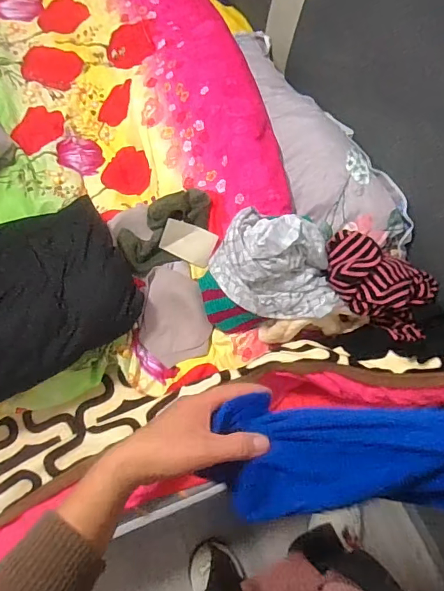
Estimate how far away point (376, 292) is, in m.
0.772
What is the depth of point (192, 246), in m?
0.902
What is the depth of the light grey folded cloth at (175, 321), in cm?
90.1
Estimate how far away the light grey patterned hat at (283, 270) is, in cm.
78.9
